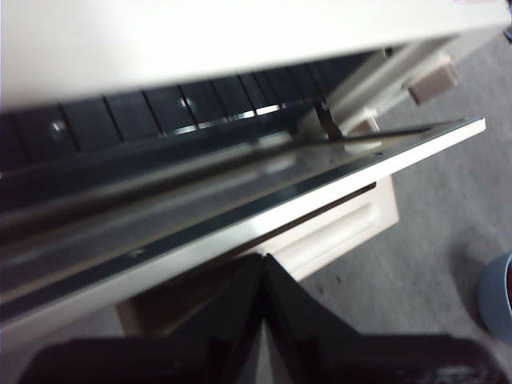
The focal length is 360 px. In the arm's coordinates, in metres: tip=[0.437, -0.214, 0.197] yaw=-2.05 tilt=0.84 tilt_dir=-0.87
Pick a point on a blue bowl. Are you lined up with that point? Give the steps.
Blue bowl: pixel (494, 308)
Spot straight below the gripper: (171, 318)
Gap right in the image: about 0.346 m
Gap up in the image: about 0.017 m
Image right, in the arm's axes = (cos(yaw), sin(yaw)) = (cos(-2.05), sin(-2.05)) = (-0.461, -0.887)
Image up, in the arm's axes = (-sin(yaw), cos(yaw)) = (0.887, -0.461)
Move = gap right * image right + gap up * image up = 0.346 * (-0.461, -0.887) + 0.017 * (0.887, -0.461) = (-0.144, -0.315) m
New position = tip + move = (0.437, -0.214) + (-0.144, -0.315) = (0.293, -0.529) m
Distance to move = sqrt((-0.144)^2 + (-0.315)^2) = 0.346 m
Lined up (within 0.02 m)? 0.346 >= 0.02, so no
